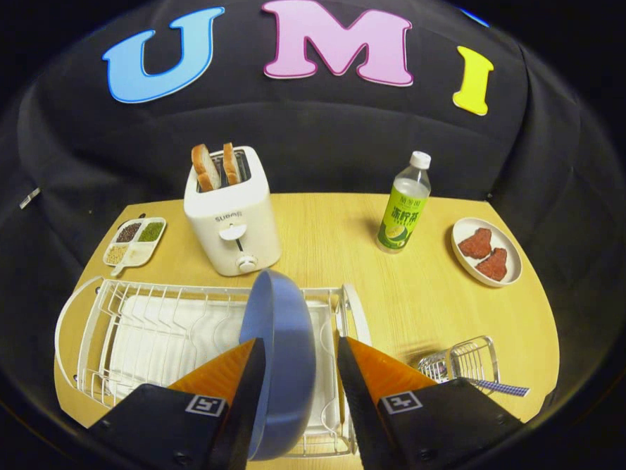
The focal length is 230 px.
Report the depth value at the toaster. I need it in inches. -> Depth: 10.8 inches.
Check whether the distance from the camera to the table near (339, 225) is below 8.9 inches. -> no
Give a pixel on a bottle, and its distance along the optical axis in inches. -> (404, 204), 13.1 inches
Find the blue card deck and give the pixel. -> There isn't a blue card deck in this view.
